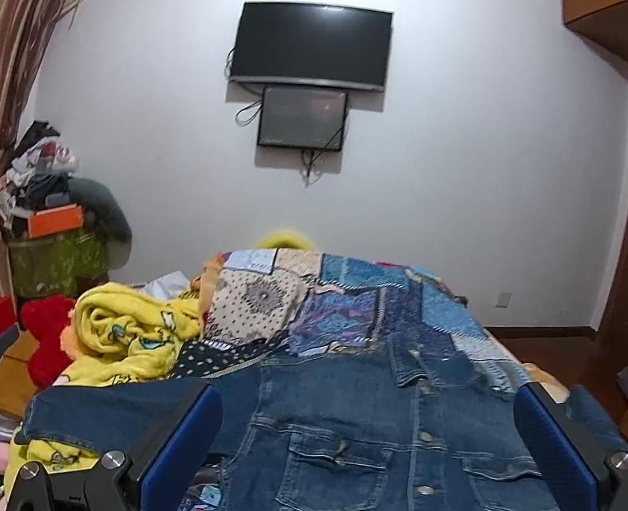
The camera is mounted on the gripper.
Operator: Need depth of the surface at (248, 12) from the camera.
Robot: 55.7 in
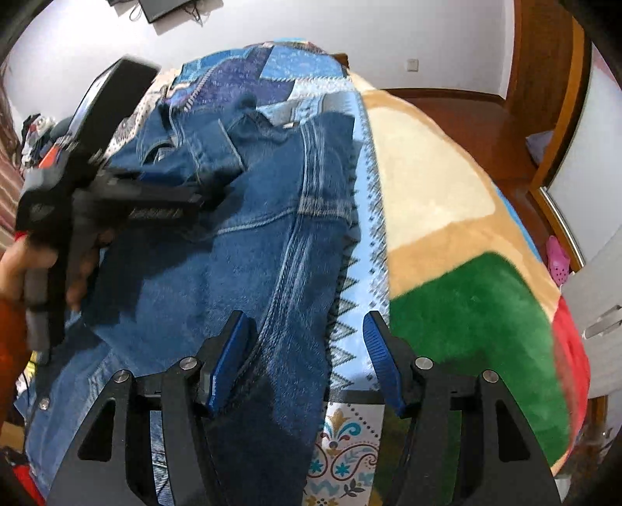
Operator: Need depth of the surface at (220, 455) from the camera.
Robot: 3.1 in
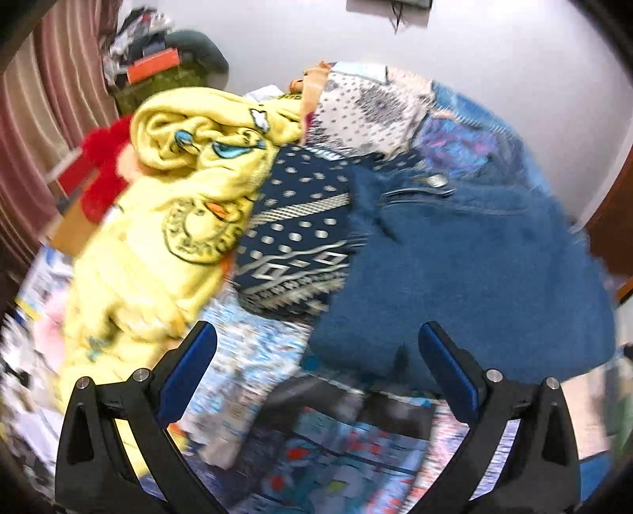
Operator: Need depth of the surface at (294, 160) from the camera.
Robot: 11.9 in
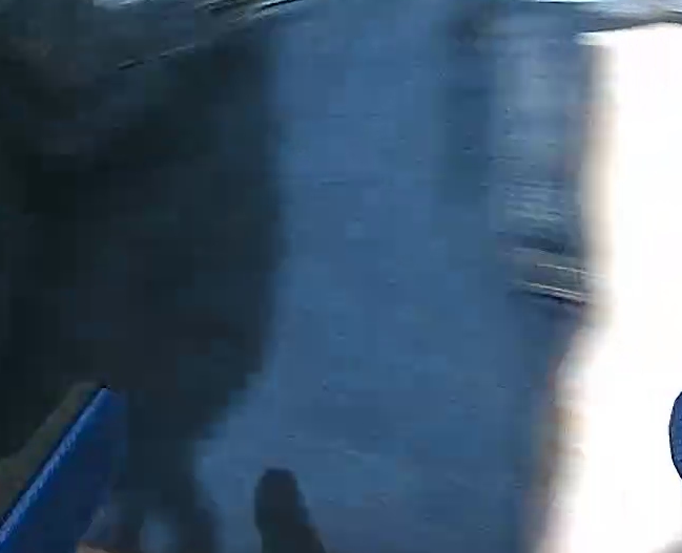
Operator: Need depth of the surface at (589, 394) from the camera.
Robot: 6.3 in
